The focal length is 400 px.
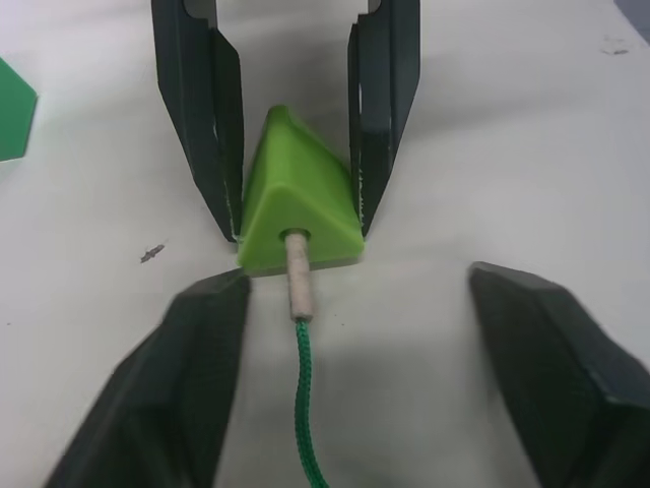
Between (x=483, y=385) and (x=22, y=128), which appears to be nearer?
(x=483, y=385)

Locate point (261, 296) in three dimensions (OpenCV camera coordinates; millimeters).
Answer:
(-16, 14, 105)

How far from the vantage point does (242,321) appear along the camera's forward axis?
97 millimetres

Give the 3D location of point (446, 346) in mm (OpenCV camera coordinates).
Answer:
(29, 24, 95)

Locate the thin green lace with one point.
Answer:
(302, 406)

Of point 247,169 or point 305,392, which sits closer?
point 305,392

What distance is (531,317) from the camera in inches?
2.82

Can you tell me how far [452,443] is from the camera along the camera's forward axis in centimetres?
8.3

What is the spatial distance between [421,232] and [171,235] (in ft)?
0.234

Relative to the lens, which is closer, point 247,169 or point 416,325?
point 416,325

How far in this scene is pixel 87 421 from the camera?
61 millimetres

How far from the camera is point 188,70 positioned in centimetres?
9.0

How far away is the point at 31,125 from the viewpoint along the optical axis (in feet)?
0.489

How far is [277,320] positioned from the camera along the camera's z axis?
0.101 meters

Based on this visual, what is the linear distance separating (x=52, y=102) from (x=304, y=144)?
115 mm

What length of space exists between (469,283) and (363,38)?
0.207 ft

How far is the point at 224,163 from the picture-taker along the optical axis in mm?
95
